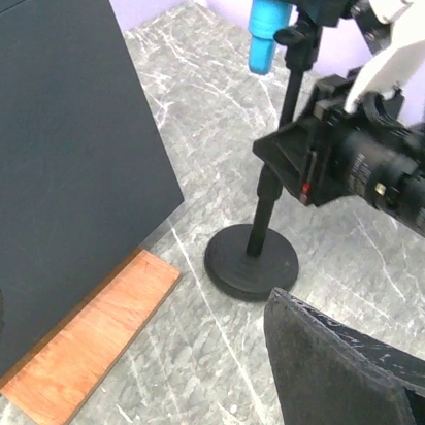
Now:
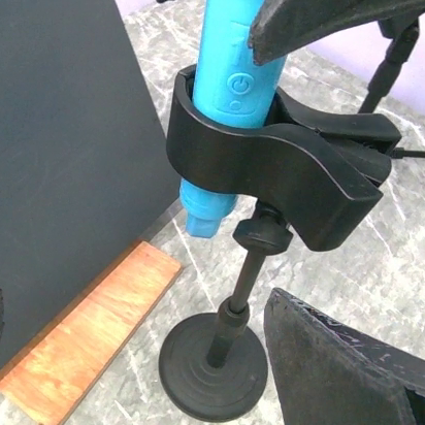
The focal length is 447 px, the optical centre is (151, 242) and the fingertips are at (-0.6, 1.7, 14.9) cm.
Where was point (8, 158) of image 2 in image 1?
[14, 169]
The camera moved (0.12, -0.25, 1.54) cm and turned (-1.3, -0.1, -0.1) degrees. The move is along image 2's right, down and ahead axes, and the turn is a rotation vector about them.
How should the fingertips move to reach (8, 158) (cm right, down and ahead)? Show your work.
Match in image 1: (14, 169)
Lens distortion: small
Corrected for the turn = (14, 169) rotated by (1.3, 0.1, 0.1) degrees = (14, 158)
Parallax in x = 14 - 8 = 6 px, too small to triangulate
Estimated depth ≈ 37.3 cm
Right of the camera = (x - centre x) × depth / focal length = (8 - 151) × 37.3 / 447 = -11.9 cm
Down from the camera = (y - centre y) × depth / focal length = (158 - 242) × 37.3 / 447 = -7.0 cm
Offset = (right, down, depth) - fingertips = (-11.9, -7.0, 37.3) - (-0.6, 1.7, 14.9) = (-11.3, -8.7, 22.4) cm
If I closed now, would that point be between the fingertips? no
